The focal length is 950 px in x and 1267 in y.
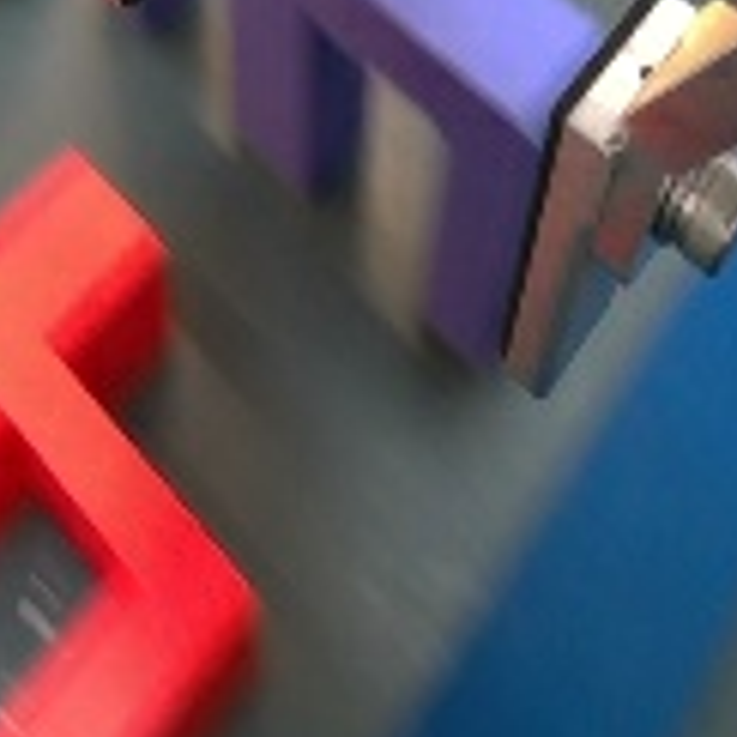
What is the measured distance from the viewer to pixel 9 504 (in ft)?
0.711

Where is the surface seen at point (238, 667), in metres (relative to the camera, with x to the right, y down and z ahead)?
(-0.028, 0.047, 0.199)

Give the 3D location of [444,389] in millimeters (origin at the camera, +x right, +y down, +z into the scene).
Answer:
(19, 4, 245)

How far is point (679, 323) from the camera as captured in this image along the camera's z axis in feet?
0.699

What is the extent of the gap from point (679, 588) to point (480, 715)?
0.145 feet

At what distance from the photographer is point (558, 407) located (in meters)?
0.245

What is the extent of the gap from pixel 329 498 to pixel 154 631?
5.9cm

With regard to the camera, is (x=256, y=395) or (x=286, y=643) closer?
(x=286, y=643)

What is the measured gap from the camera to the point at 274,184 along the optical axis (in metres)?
0.269

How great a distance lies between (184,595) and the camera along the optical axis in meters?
0.186

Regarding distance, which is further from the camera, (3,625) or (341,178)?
(341,178)

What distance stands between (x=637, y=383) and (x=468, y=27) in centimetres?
6.7

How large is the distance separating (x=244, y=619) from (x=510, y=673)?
0.172 ft

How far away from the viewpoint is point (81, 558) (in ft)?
0.715

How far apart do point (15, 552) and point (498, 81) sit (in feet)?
0.447

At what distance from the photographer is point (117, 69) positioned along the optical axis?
284mm

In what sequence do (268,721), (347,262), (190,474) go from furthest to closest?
(347,262)
(190,474)
(268,721)

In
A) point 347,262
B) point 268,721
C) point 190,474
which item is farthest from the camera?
point 347,262

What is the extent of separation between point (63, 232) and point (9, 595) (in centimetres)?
6.5

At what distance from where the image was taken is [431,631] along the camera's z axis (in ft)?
0.716

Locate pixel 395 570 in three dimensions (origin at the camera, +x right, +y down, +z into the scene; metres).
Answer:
(0.006, 0.035, 0.224)

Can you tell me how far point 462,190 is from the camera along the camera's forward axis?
0.215m

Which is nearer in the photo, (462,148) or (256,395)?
(462,148)
